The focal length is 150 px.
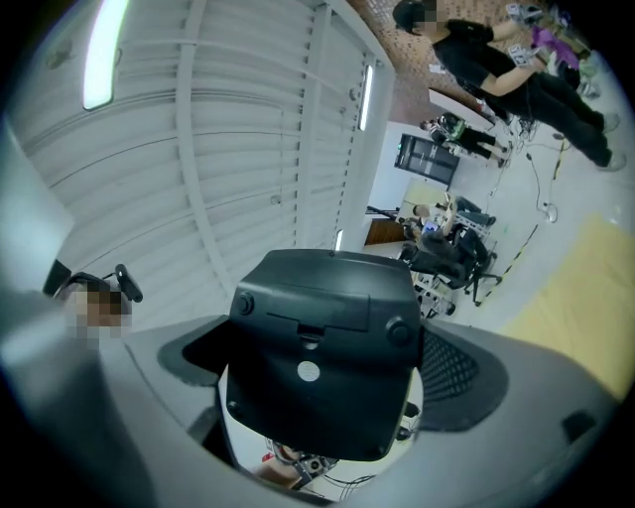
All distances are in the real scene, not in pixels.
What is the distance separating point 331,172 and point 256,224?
1.755m

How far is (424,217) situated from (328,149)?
196.2 cm

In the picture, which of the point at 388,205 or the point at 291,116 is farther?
the point at 388,205

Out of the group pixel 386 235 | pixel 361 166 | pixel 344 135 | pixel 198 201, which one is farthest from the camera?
pixel 386 235

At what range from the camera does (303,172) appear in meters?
2.014

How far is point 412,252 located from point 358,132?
2.689 metres

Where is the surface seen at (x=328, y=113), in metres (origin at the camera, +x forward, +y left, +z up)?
(1.854, -0.157, 2.149)

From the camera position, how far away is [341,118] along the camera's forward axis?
210.3cm

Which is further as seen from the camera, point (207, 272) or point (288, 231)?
point (288, 231)

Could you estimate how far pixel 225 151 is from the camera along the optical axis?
1.173 meters

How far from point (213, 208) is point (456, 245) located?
103.53 inches

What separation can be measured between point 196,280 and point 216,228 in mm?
710

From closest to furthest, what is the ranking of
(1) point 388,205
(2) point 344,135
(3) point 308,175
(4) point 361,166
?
(3) point 308,175
(2) point 344,135
(4) point 361,166
(1) point 388,205

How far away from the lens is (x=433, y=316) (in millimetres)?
2086

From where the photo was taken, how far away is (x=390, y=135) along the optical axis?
6017mm

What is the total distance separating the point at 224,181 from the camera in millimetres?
1327

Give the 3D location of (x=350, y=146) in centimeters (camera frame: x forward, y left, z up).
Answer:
(272.5, -66.4, 219.0)

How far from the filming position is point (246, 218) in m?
1.775

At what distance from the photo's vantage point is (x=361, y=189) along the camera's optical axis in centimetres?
350.3

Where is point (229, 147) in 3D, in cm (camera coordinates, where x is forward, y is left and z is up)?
(118.0, 87.9, 102.8)

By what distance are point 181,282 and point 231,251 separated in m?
0.735

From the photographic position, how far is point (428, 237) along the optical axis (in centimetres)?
141.4
